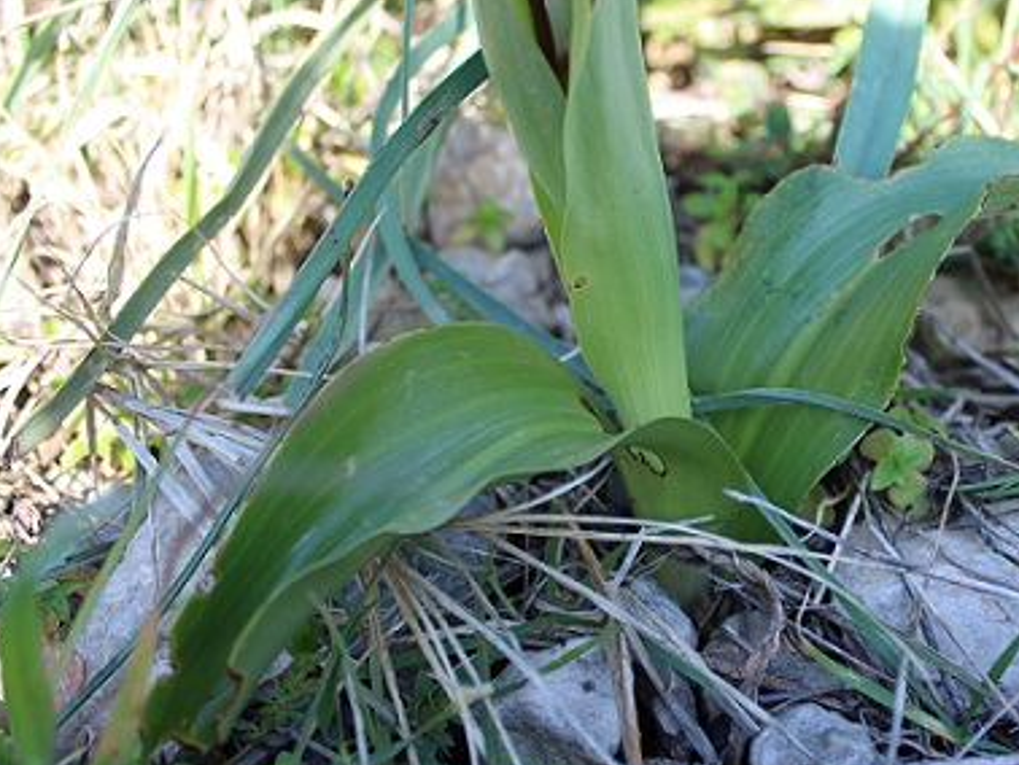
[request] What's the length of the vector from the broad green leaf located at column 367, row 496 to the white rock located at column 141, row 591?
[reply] 89 millimeters.
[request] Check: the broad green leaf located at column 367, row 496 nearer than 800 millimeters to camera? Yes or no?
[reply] Yes.
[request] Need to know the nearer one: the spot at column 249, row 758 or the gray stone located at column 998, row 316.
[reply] The spot at column 249, row 758.
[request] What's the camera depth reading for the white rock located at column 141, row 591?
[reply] 412 millimeters.
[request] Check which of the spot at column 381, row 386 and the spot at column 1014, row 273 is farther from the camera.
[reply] The spot at column 1014, row 273.
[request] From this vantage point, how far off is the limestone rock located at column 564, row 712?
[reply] 370 millimeters.
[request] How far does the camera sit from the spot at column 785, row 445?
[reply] 415 millimeters.
